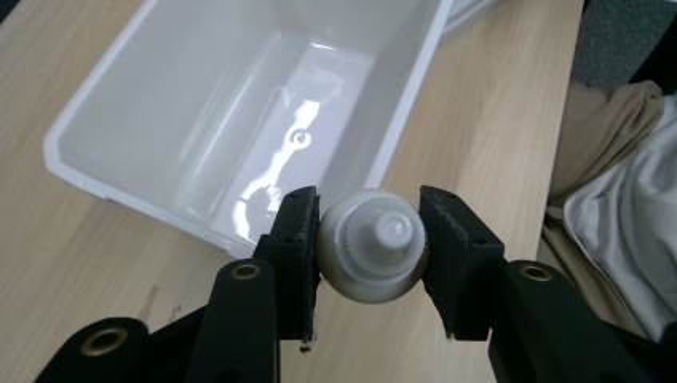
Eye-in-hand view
the small white round bottle at (372,256) depth: 0.081 m.
viewer distance to the bin at (160,102): 0.260 m.
distance from the spot at (607,114) to the spot at (471,236): 0.443 m.
3D distance between the small white round bottle at (372,256) and the bin at (160,102): 0.243 m.
distance from camera to the spot at (607,114): 0.401 m.
farther from viewpoint the spot at (481,101) vs the spot at (281,235): The spot at (481,101).
lens-to-spot at (225,15) distance: 0.296 m.
distance camera to the spot at (471,236): 0.076 m.
